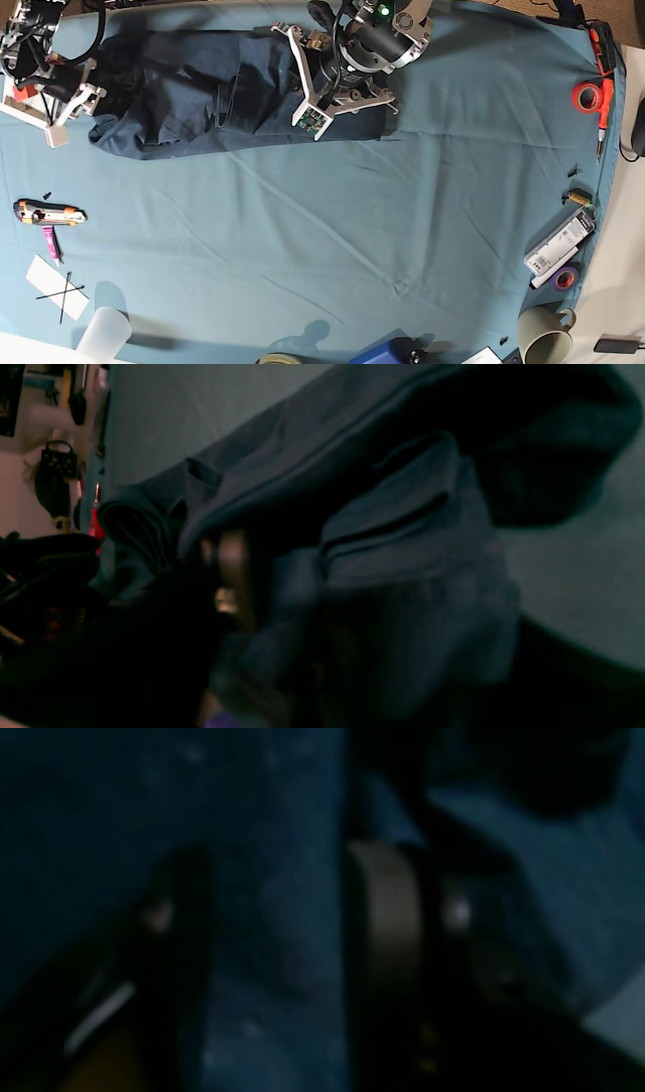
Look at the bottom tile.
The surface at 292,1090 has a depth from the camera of 15.8 cm.
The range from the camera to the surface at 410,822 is 16.1 cm.
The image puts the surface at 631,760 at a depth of 18.1 cm.
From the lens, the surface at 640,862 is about 17.8 cm away.
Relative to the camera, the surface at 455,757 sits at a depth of 16.3 cm.
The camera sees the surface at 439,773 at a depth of 16.2 cm.
